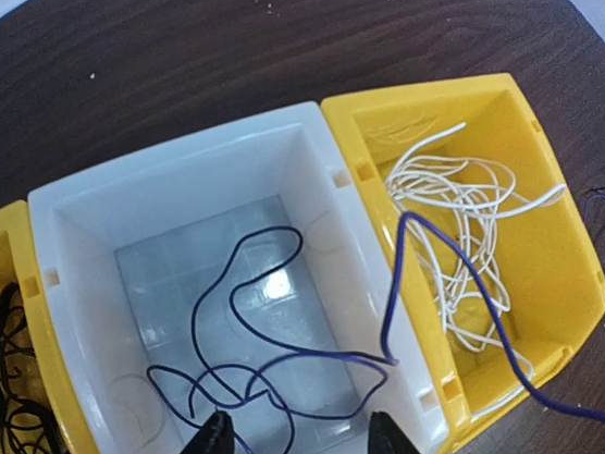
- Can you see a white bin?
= Yes
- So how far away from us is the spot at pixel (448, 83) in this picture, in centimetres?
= 15.9
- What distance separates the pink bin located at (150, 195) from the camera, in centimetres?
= Can't see any pink bin
